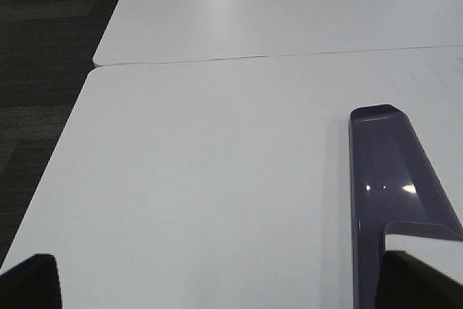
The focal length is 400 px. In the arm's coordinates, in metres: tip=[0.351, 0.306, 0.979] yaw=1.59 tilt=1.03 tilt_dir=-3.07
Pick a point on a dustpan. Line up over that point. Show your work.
Dustpan: pixel (392, 209)
Going straight down, the gripper lands: below the picture
Gap right in the picture ≈ 0.178 m
Gap up in the picture ≈ 0.195 m
Picture right, in the arm's axes = (cos(yaw), sin(yaw)) = (cos(1.59), sin(1.59)) = (-0.019, 1.000)
Picture up, in the arm's axes = (-sin(yaw), cos(yaw)) = (-1.000, -0.019)
Move = gap right · picture right + gap up · picture up = 0.178 · (-0.019, 1.000) + 0.195 · (-1.000, -0.019) = (-0.198, 0.174) m
Goal = tip + move = (0.351, 0.306) + (-0.198, 0.174) = (0.153, 0.480) m
Distance to move = √((-0.198)² + 0.174²) = 0.264 m
Already lined up (within 0.02 m)? 0.264 ≥ 0.02, so no
